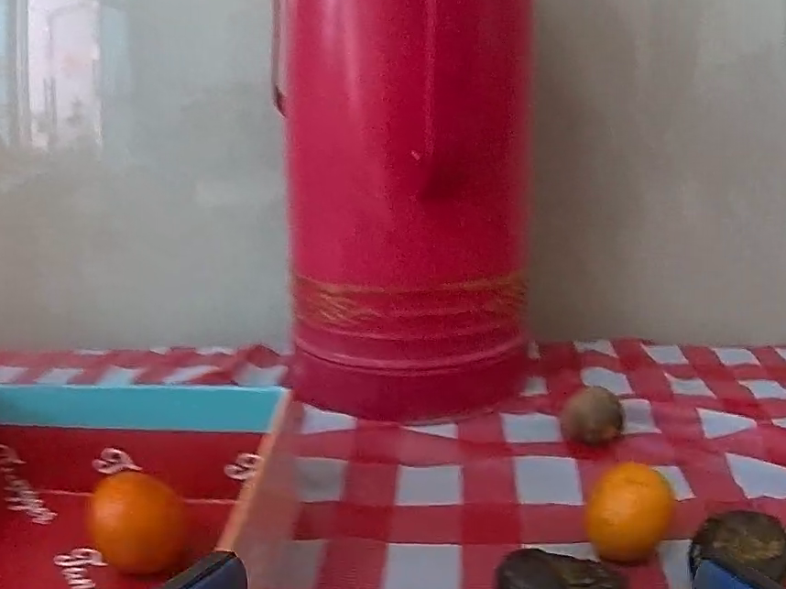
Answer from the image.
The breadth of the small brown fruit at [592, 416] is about 3.3 centimetres.
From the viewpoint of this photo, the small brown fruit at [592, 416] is 35.0 centimetres away.
